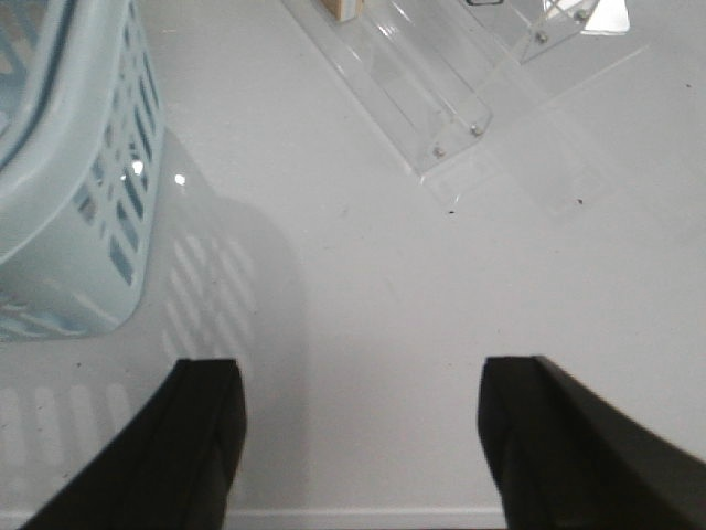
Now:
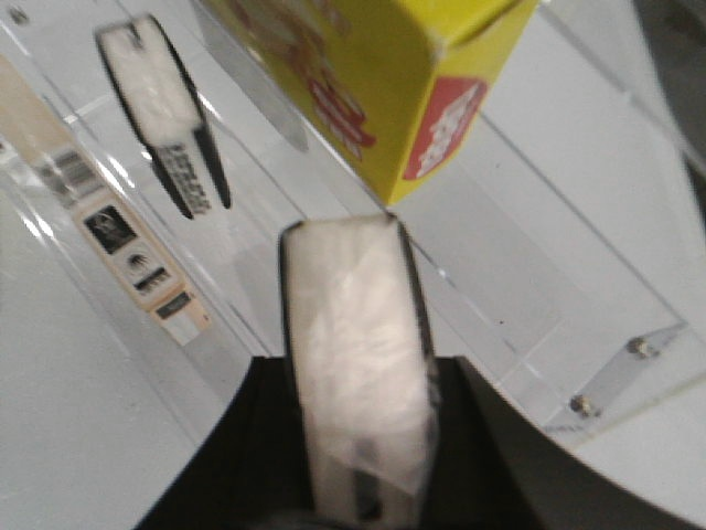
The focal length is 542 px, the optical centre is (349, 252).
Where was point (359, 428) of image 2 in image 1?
out of view
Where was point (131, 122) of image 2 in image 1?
out of view
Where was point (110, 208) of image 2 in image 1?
out of view
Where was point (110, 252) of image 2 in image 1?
out of view
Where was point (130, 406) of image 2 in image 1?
[298, 61]
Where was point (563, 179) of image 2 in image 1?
out of view
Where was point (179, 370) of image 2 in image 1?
[334, 43]
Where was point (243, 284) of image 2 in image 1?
out of view
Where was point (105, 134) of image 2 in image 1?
out of view
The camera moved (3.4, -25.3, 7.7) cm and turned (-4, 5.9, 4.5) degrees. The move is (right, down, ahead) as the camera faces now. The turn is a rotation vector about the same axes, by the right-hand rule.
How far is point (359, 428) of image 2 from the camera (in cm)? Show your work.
In image 1: out of view, so can't triangulate
Depth by eye ≈ 8.8 cm
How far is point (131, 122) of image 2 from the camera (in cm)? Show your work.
In image 1: out of view, so can't triangulate
Depth by eye ≈ 20.6 cm
